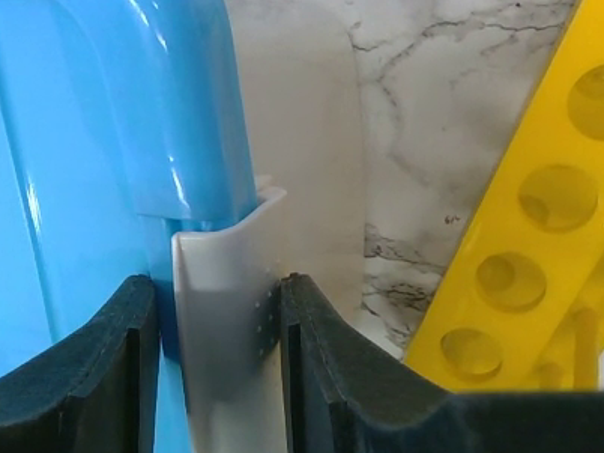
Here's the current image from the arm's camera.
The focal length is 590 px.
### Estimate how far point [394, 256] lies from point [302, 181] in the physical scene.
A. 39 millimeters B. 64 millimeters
B. 64 millimeters

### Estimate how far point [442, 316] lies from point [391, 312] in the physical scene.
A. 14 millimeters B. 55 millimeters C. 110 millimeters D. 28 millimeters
C. 110 millimeters

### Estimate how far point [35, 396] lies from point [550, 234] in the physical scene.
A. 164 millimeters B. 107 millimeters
A. 164 millimeters

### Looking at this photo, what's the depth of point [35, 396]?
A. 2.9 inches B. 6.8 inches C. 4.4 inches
A. 2.9 inches

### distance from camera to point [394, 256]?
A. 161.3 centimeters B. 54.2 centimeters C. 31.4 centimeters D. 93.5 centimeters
C. 31.4 centimeters

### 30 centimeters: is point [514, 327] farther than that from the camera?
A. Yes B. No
B. No

